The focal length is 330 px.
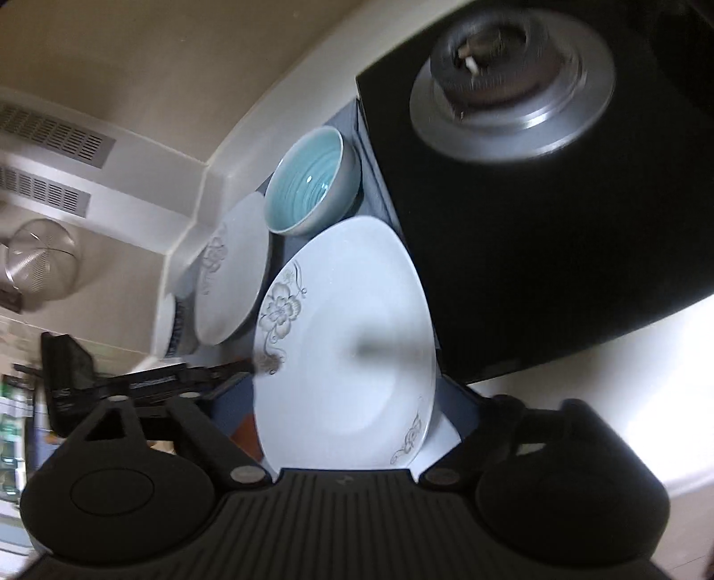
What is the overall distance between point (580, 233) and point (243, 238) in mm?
406

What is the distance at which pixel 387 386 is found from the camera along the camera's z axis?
22.0 centimetres

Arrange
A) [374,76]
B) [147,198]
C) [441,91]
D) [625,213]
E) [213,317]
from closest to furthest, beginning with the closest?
[625,213] → [441,91] → [374,76] → [213,317] → [147,198]

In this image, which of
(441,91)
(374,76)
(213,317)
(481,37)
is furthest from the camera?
(213,317)

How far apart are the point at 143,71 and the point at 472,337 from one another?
0.605 meters

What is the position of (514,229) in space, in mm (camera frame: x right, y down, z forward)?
(107, -45, 192)

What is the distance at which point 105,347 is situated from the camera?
49.4cm

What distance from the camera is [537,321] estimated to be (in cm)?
17.0

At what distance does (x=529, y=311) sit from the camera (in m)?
0.175

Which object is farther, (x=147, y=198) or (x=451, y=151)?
(x=147, y=198)

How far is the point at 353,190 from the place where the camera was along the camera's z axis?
0.979 feet

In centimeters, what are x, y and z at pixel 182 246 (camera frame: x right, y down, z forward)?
(-32.7, -10.5, 60.2)

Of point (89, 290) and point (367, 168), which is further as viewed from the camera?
point (89, 290)

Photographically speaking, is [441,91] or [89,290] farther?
[89,290]

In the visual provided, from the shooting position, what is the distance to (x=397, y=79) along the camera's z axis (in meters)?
0.314

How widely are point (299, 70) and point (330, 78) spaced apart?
0.057 m

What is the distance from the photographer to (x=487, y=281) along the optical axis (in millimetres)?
199

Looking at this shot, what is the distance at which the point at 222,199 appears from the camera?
0.601 m

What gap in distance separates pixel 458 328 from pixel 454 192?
102mm

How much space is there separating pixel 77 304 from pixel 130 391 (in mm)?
426

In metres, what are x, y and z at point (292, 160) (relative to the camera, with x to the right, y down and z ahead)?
(-0.062, -0.156, 0.350)

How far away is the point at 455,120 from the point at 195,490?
289 millimetres

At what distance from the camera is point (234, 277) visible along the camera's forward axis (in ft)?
1.444
